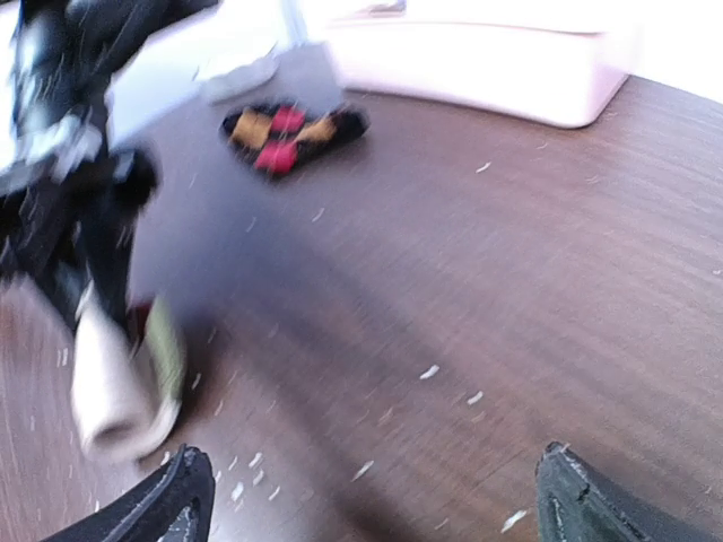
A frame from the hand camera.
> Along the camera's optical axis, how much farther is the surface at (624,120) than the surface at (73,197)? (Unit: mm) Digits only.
123
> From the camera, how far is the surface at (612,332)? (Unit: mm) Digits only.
140
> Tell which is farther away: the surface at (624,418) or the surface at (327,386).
surface at (327,386)
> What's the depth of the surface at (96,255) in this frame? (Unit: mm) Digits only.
148
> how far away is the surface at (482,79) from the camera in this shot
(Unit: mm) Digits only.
277
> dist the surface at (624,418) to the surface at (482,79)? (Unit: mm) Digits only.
266
